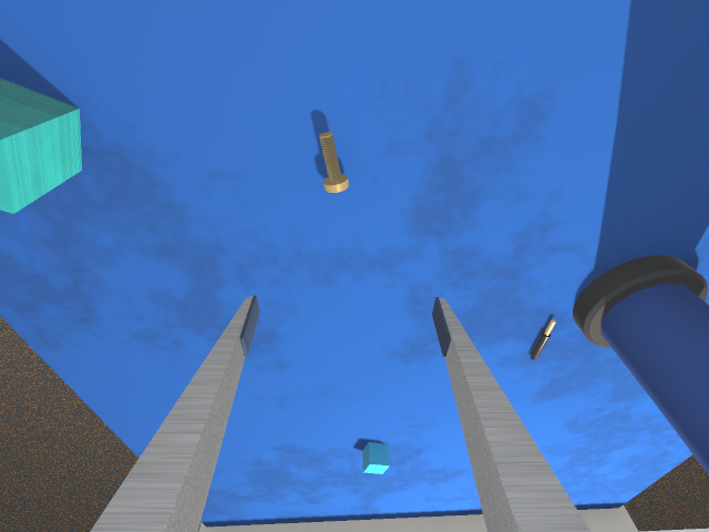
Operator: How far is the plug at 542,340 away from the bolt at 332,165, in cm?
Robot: Estimated: 25.0 centimetres.
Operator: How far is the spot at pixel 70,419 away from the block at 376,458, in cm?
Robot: Estimated: 221.3 centimetres.
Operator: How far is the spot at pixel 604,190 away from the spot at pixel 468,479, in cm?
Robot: Estimated: 48.7 centimetres.
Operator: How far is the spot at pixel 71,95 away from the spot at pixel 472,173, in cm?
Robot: Estimated: 22.8 centimetres.
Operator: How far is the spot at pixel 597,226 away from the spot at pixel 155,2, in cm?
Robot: Estimated: 29.3 centimetres.
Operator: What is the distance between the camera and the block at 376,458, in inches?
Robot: 16.5 inches or so.
